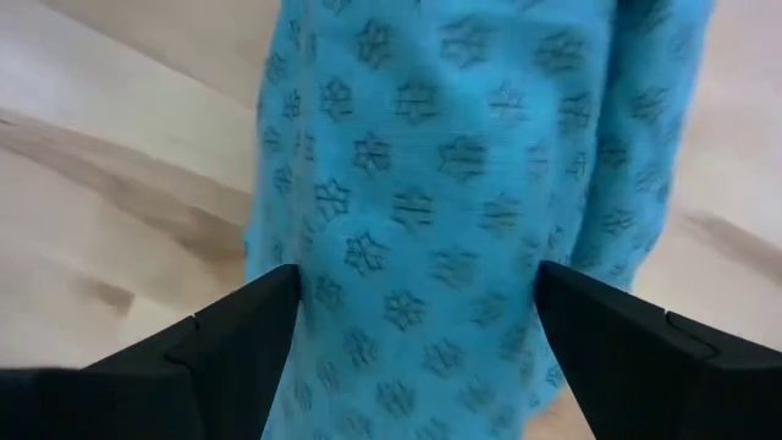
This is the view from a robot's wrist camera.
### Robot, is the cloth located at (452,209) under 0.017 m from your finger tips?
No

